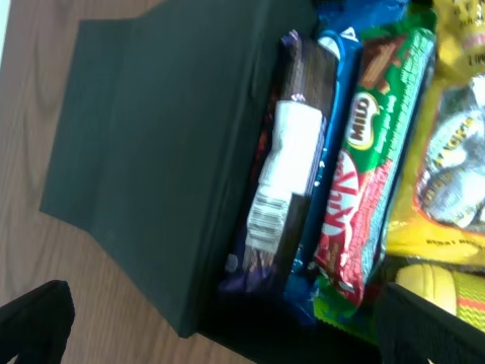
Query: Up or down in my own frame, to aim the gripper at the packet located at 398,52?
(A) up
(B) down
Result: A
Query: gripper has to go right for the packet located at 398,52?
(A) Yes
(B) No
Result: A
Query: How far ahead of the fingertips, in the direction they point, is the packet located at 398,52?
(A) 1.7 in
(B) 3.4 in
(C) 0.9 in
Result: B
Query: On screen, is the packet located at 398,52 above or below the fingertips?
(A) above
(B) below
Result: A
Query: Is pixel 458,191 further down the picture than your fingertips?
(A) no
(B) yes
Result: A
